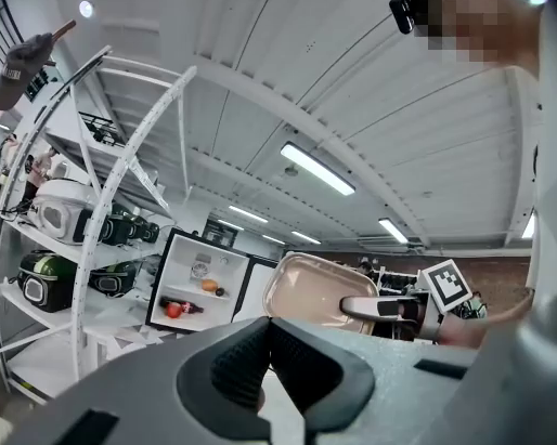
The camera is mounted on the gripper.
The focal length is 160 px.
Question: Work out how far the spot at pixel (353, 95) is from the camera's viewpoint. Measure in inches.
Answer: 51.6 in

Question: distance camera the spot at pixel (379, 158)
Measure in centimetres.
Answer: 193.0 cm

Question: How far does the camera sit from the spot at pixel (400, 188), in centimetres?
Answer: 228.2 cm

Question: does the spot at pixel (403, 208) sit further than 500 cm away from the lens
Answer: Nope

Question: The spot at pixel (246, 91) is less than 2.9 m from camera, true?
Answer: Yep

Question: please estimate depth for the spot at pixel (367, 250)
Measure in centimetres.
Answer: 459.3 cm

